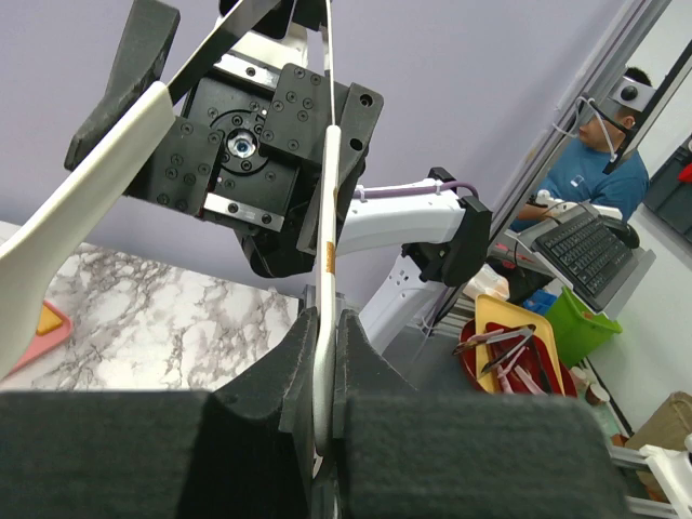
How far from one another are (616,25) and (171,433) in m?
0.847

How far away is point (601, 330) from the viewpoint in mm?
2367

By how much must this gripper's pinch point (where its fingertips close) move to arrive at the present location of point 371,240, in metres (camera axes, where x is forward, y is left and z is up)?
(0.289, -0.029, 0.044)

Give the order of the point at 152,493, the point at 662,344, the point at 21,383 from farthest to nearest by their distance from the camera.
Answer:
1. the point at 662,344
2. the point at 21,383
3. the point at 152,493

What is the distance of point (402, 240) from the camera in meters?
0.461

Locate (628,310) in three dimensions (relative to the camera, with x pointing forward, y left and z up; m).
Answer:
(2.453, -1.632, -0.269)

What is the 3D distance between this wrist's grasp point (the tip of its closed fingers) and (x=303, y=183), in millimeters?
124

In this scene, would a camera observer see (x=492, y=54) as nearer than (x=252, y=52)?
No

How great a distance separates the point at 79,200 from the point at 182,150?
3.83 inches

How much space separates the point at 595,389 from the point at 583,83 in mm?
2176

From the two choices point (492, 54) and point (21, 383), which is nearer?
point (21, 383)

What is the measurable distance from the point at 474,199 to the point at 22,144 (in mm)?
772

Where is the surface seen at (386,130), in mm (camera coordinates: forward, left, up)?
(752, -66, 239)

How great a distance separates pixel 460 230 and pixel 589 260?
0.398 m

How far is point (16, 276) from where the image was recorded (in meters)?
0.124

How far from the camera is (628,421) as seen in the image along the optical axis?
2281 millimetres

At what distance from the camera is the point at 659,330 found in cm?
227.0

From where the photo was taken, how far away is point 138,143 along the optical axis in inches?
6.06

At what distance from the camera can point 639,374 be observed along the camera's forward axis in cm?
229.5

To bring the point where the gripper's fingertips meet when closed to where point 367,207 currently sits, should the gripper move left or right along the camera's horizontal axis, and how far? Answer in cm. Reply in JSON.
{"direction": "right", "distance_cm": 2.4}

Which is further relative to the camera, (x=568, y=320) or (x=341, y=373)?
(x=568, y=320)

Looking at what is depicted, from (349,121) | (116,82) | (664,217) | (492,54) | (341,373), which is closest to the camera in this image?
(341,373)

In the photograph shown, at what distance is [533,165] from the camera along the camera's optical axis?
77.5 centimetres

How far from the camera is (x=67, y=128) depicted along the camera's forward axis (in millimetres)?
728

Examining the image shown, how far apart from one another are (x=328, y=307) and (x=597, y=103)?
0.755 m

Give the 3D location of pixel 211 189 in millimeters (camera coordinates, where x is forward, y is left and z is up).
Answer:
(235, 77, 42)

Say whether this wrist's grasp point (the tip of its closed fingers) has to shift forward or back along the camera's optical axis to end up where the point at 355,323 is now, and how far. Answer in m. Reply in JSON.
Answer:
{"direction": "back", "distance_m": 0.022}
